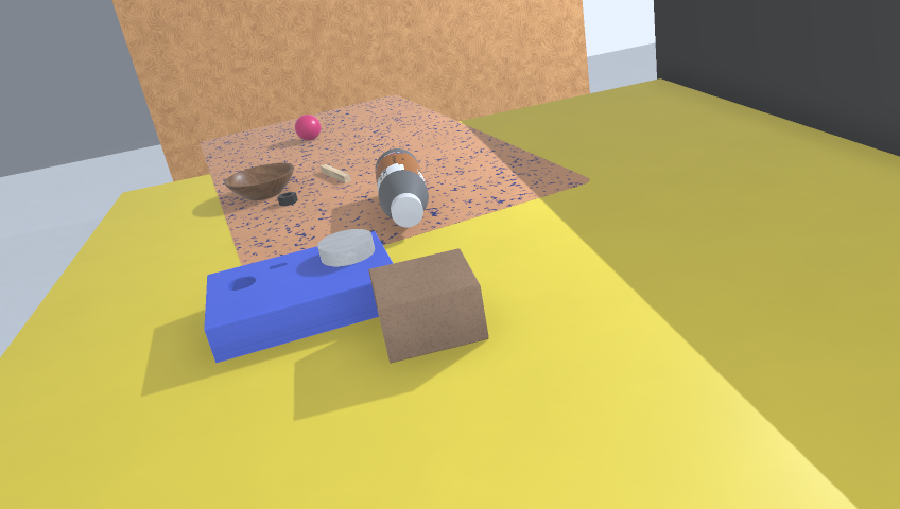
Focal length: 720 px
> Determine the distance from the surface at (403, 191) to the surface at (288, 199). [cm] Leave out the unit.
20
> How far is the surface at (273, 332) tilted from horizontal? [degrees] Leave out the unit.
90
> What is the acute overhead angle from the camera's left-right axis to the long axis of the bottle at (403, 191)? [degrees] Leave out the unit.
82
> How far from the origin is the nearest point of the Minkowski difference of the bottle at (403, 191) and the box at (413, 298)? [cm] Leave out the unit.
15
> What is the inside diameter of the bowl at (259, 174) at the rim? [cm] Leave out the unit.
8
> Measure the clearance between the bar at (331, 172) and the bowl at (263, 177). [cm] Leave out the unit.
4
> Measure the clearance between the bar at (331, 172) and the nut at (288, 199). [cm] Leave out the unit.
6
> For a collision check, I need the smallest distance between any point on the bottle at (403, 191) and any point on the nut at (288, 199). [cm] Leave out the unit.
10
